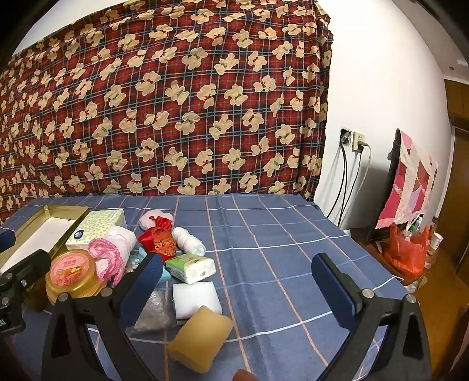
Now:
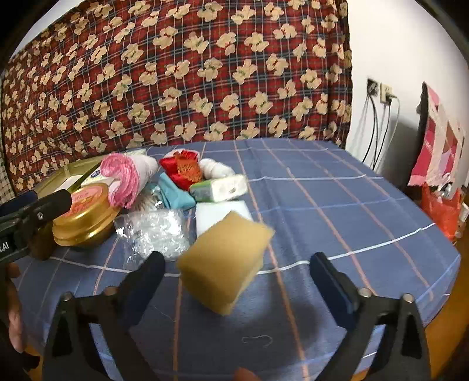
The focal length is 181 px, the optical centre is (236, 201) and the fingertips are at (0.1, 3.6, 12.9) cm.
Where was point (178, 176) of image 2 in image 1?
[155, 251]
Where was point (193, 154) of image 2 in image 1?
[167, 221]
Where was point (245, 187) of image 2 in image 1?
[213, 269]
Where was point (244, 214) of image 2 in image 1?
[212, 306]
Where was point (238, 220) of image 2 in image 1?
[208, 314]
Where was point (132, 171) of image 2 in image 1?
[117, 256]
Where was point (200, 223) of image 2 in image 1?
[177, 306]
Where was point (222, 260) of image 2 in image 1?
[199, 346]
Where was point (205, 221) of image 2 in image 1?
[181, 305]
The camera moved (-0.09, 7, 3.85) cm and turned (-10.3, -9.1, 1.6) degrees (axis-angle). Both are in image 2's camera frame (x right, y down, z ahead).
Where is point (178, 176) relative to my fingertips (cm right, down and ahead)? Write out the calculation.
In image 1: (155, 251)
Lens distortion: too large to triangulate
Estimated depth ~ 24.5 cm
Right of the camera ~ -8.2 cm
Down from the camera ~ -3.5 cm
From the fingertips = (right, down, depth) - fingertips = (-8.2, -3.5, 24.5) - (0.1, 3.6, 12.9) = (-8.3, -7.1, 11.6) cm
If I closed now, would that point be between the fingertips? no
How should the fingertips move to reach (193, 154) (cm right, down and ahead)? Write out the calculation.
In image 1: (167, 221)
Lens distortion: too large to triangulate
Estimated depth ~ 32.6 cm
Right of the camera ~ -8.2 cm
Down from the camera ~ -9.0 cm
From the fingertips = (right, down, depth) - fingertips = (-8.2, -9.0, 32.6) - (0.1, 3.6, 12.9) = (-8.3, -12.6, 19.7) cm
If I closed now, would that point be between the fingertips? no
